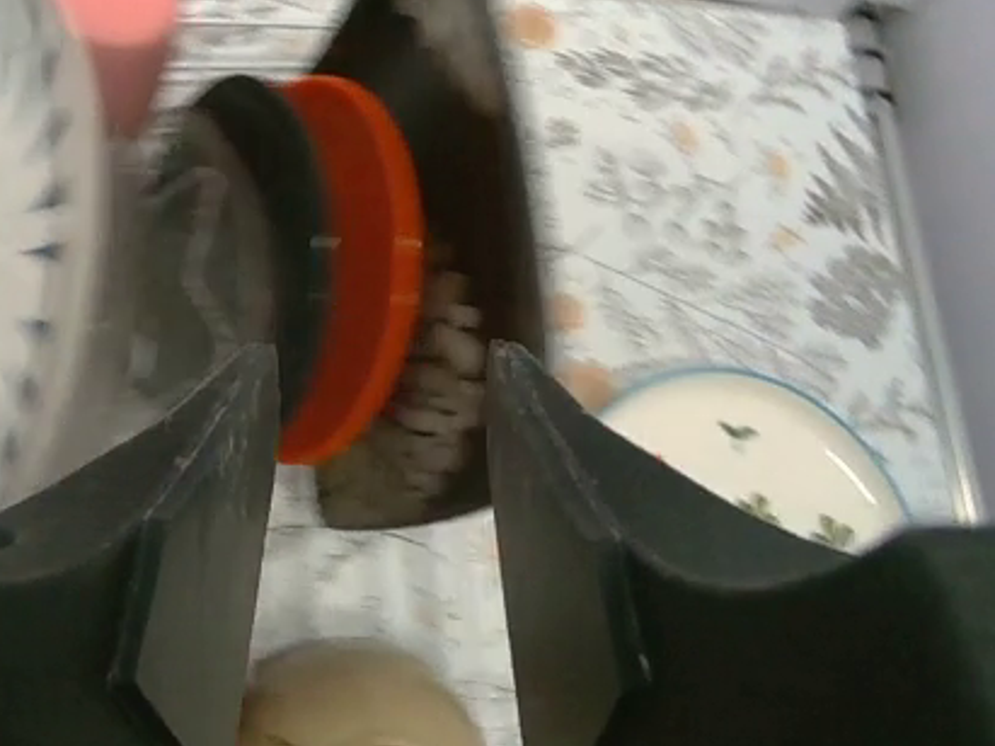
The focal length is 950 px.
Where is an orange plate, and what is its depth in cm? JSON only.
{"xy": [371, 178], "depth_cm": 32.7}
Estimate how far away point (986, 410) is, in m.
0.54
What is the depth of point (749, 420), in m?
0.47
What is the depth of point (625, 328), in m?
0.48
